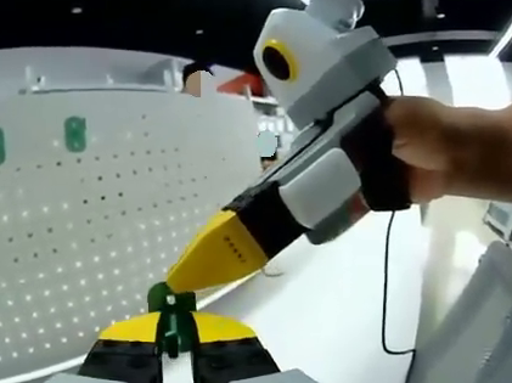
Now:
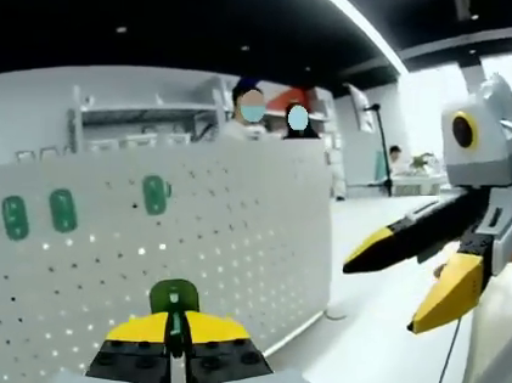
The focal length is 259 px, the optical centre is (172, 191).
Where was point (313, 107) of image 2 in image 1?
[266, 92]
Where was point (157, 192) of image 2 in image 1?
[78, 132]
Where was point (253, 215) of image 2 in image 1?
[173, 160]
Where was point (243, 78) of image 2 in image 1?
[196, 61]
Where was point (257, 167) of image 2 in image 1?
[177, 116]
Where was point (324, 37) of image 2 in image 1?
hidden
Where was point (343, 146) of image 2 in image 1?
[295, 130]
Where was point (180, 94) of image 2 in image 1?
[131, 75]
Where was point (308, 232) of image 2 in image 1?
[235, 185]
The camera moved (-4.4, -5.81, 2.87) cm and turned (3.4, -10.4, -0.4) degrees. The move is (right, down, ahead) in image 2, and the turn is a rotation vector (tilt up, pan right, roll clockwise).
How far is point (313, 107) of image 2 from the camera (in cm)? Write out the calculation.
In image 1: (266, 92)
Lens distortion: too large to triangulate
Depth by eye ≈ 422.8 cm
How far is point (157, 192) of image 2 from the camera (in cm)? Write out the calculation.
In image 1: (78, 132)
Lens distortion: too large to triangulate
Depth by eye ≈ 29.5 cm
